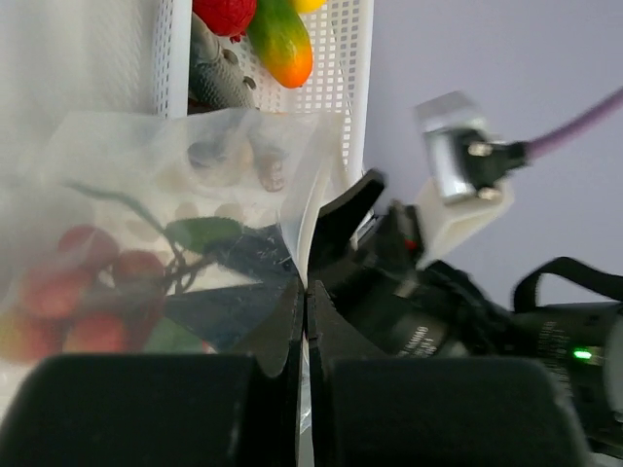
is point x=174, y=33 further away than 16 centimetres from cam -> Yes
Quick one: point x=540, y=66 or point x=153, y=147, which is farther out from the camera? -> Point x=540, y=66
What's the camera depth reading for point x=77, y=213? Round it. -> About 29 centimetres
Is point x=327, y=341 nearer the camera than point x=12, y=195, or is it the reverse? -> Point x=327, y=341
